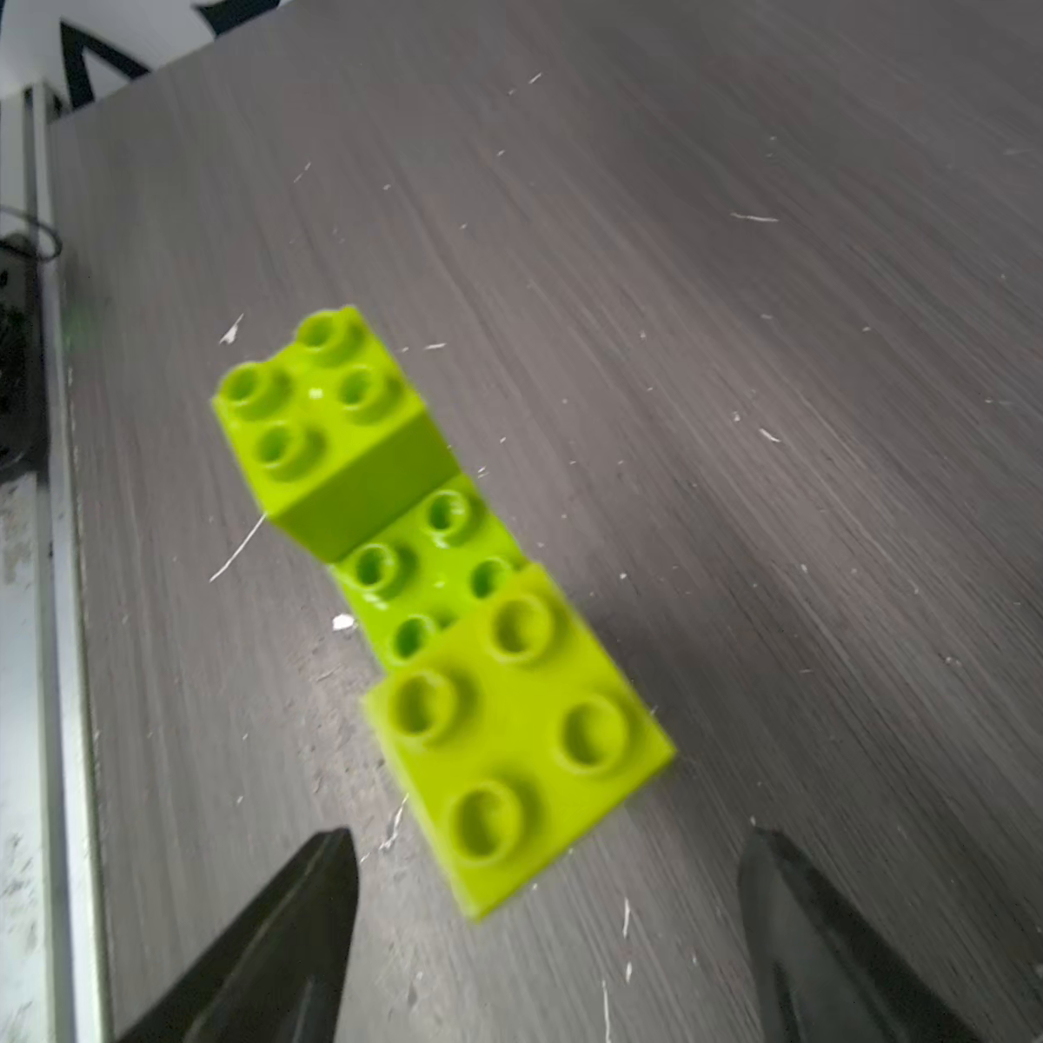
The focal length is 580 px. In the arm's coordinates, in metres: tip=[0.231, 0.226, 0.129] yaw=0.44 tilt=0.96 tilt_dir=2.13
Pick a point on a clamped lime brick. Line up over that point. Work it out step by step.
Clamped lime brick: pixel (516, 733)
Spot straight below the gripper: (562, 859)
Offset right in the picture ≈ -0.003 m
Offset up in the picture ≈ 0.015 m
Picture right, in the arm's axes = (cos(yaw), sin(yaw)) = (cos(0.44), sin(0.44)) = (0.905, 0.426)
Picture up, in the arm's axes = (-sin(yaw), cos(yaw)) = (-0.426, 0.905)
Move = offset right · picture right + offset up · picture up = -0.003 · (0.905, 0.426) + 0.015 · (-0.426, 0.905) = (-0.009, 0.012) m
Goal = tip + move = (0.231, 0.226) + (-0.009, 0.012) = (0.222, 0.238) m
Distance to move = √((-0.009)² + 0.012²) = 0.015 m
Lined up before the move (within 0.02 m)? 0.015 < 0.02, so yes
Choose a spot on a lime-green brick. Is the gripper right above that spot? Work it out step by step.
Lime-green brick: pixel (441, 559)
Spot straight below the gripper: (562, 859)
Offset right in the picture ≈ -0.022 m
Offset up in the picture ≈ 0.046 m
Picture right, in the arm's axes = (cos(yaw), sin(yaw)) = (cos(0.44), sin(0.44)) = (0.905, 0.426)
Picture up, in the arm's axes = (-sin(yaw), cos(yaw)) = (-0.426, 0.905)
Move = offset right · picture right + offset up · picture up = -0.022 · (0.905, 0.426) + 0.046 · (-0.426, 0.905) = (-0.040, 0.032) m
Goal = tip + move = (0.231, 0.226) + (-0.040, 0.032) = (0.191, 0.258) m
Distance to move = √((-0.040)² + 0.032²) = 0.051 m
Lined up (within 0.02 m)? 0.051 ≥ 0.02, so no
